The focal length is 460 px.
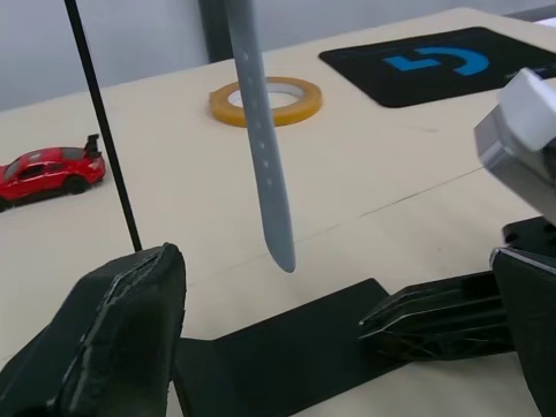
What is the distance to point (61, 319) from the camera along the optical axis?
0.208 ft

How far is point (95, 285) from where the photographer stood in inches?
2.75

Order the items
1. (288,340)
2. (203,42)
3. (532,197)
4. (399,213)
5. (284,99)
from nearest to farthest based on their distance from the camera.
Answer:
(532,197) < (288,340) < (399,213) < (284,99) < (203,42)

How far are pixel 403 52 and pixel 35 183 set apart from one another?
17.80 inches

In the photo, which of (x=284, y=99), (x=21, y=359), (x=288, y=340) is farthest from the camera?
(x=284, y=99)

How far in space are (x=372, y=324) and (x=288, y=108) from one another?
277 mm

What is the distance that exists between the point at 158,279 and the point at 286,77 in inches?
18.11

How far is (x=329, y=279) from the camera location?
9.73 inches

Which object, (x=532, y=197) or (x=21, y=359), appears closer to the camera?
(x=21, y=359)

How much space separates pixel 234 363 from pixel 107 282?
148mm

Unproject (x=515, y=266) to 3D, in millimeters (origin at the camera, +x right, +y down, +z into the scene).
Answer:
(48, 12, 89)

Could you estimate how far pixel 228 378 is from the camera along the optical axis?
0.199 m

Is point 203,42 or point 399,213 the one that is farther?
point 203,42

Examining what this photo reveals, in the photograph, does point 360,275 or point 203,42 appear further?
point 203,42

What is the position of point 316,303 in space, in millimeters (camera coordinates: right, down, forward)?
(20, 49, 231)

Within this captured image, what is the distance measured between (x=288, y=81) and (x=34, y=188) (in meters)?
0.275

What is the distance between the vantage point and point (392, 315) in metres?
0.197

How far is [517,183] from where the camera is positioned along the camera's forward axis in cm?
14.5

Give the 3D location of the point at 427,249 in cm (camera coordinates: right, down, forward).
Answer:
(8.8, 2.4, 26.5)

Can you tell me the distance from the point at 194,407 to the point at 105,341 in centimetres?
13.5

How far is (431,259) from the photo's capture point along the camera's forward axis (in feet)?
0.839

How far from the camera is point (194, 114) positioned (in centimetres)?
48.5

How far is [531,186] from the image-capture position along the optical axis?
0.470ft
